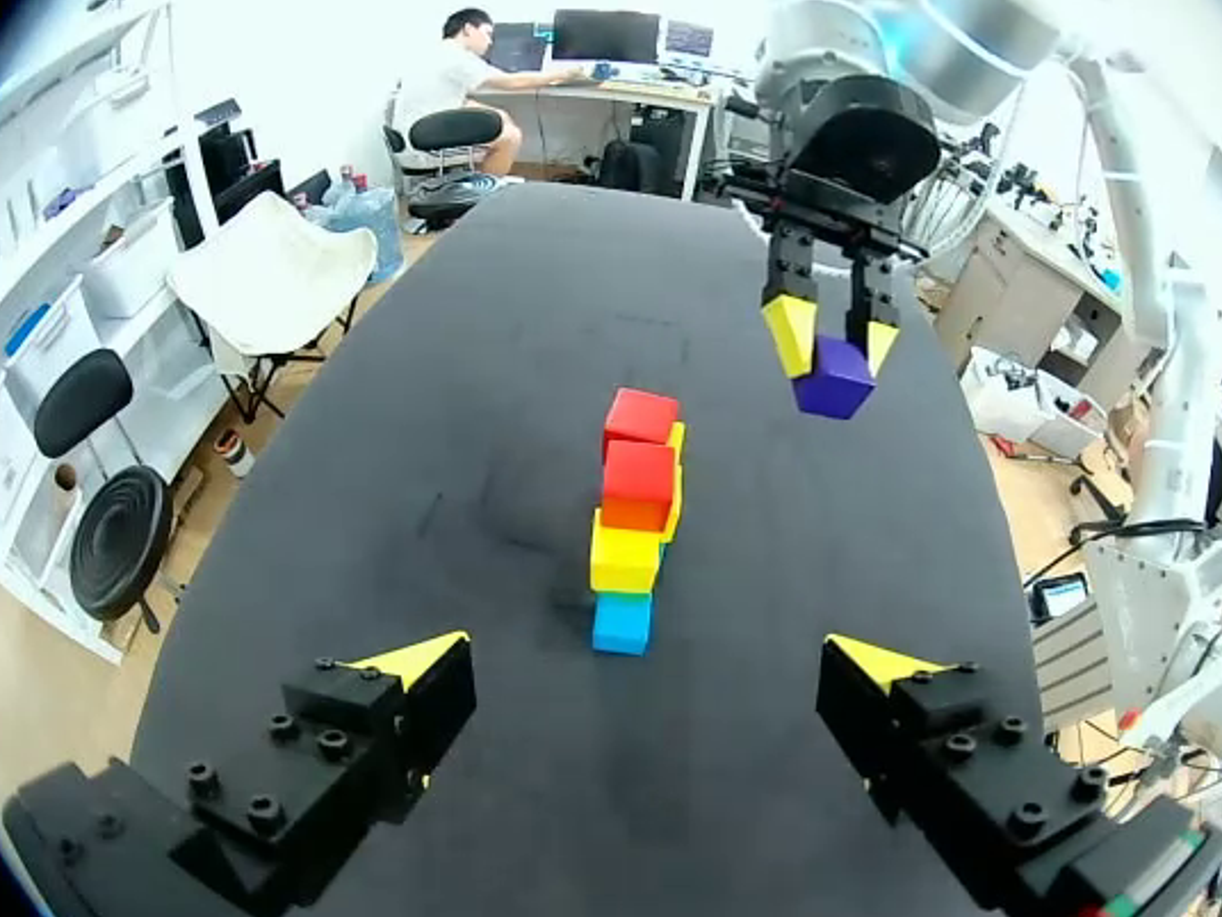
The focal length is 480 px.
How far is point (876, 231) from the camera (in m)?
0.23
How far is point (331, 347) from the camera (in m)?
1.45
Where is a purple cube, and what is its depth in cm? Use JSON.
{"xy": [837, 386], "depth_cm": 22.0}
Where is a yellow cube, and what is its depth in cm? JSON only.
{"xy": [625, 557], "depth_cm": 21.5}
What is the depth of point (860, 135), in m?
0.17
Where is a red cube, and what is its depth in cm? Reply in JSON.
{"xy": [639, 468], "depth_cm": 21.2}
